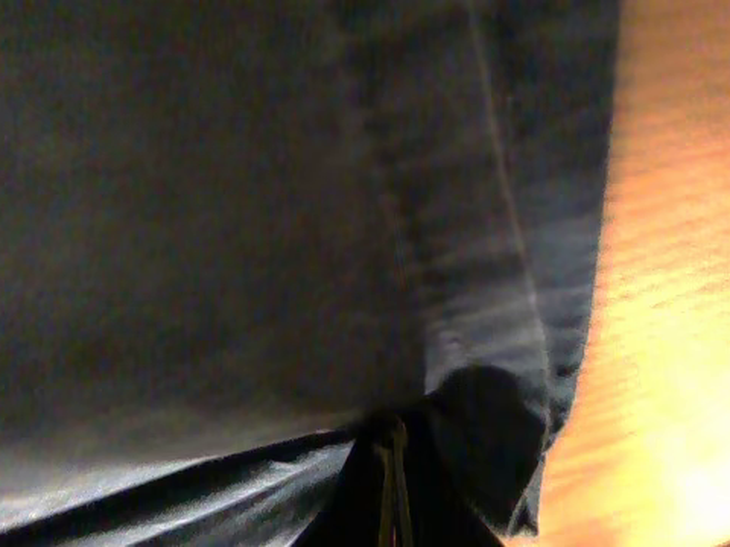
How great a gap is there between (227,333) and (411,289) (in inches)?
1.18

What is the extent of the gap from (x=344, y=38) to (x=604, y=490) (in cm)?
16.7

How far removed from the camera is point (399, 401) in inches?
3.92

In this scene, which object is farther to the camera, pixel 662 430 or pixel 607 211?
pixel 662 430

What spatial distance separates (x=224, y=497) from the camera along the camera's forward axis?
0.104 meters

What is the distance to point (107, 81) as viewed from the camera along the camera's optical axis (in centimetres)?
4.8

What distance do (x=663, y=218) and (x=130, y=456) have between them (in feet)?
0.331

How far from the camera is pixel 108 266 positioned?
63mm

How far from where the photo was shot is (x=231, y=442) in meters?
0.094

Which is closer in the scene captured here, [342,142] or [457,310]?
[342,142]

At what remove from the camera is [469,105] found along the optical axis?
0.060 metres

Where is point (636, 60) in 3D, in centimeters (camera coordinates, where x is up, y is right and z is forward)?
(2.6, 3.4, 5.9)

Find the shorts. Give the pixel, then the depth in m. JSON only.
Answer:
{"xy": [136, 198], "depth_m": 0.058}

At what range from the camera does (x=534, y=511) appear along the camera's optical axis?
154 millimetres

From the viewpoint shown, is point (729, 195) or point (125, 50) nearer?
point (125, 50)

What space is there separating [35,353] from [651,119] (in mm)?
90

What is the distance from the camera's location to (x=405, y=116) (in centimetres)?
6.0

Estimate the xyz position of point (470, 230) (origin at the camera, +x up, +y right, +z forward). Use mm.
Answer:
(7, 16, 74)
